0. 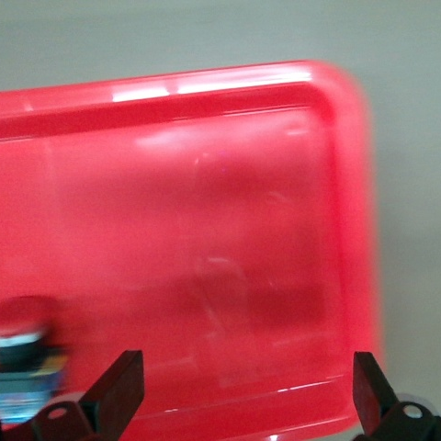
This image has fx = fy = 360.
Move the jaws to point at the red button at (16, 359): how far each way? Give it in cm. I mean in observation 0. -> Left by 15.6 cm / down by 3.1 cm
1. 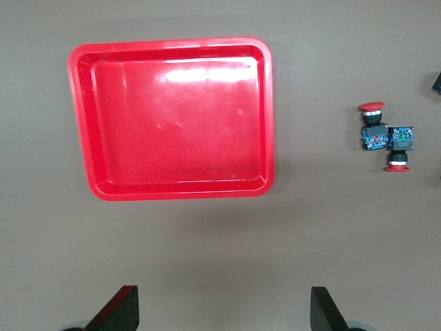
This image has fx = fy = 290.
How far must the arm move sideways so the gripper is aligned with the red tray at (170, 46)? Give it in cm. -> Left by 10.6 cm
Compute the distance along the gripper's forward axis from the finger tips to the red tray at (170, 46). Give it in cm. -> 32.1 cm
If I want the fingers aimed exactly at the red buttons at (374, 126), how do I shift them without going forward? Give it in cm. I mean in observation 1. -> Right by 23.0 cm / up by 12.7 cm
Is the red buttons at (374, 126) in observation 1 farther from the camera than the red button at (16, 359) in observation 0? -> Yes
